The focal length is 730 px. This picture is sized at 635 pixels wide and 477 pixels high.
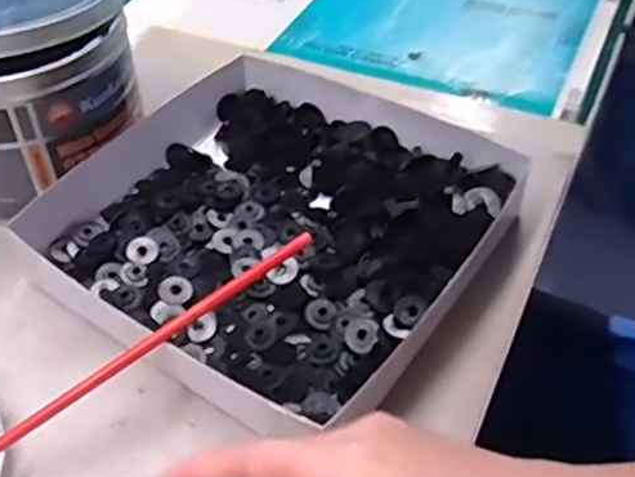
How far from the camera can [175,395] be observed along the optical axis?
342 mm

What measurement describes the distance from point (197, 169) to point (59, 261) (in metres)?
0.11

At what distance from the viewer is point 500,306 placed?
0.38m

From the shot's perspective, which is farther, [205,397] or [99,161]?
[99,161]

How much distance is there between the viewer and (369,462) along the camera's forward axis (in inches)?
8.68

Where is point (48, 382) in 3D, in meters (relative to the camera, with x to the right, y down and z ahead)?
(-0.131, 0.070, 0.345)

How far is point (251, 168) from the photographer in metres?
0.45

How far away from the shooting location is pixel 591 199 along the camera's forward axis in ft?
3.20

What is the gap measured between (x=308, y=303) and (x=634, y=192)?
71.6 centimetres

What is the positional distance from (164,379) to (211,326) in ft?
0.12

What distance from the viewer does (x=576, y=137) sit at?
476mm

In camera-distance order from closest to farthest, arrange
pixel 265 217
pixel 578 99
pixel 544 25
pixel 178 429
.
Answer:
pixel 178 429 < pixel 265 217 < pixel 578 99 < pixel 544 25

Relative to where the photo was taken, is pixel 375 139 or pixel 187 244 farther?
pixel 375 139

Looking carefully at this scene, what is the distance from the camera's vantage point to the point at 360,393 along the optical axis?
32.2 cm

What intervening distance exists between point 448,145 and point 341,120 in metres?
0.07

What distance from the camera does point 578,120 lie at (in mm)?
493

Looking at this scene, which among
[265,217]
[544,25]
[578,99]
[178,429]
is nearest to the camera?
[178,429]

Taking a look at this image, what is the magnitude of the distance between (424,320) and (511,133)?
200mm

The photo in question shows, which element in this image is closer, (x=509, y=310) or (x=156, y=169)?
(x=509, y=310)

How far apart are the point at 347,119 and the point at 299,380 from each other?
19.0cm

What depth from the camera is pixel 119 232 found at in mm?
402

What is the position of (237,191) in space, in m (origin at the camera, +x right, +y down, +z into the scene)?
(-0.048, -0.028, 0.429)

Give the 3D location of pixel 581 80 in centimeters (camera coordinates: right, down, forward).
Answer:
(18.3, -11.0, 52.2)
